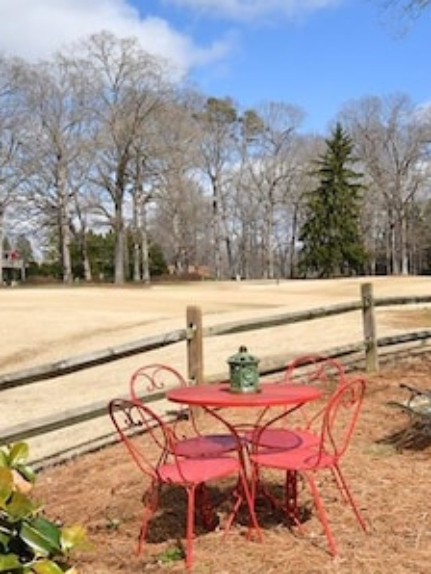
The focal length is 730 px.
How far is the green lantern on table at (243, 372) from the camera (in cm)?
432.8
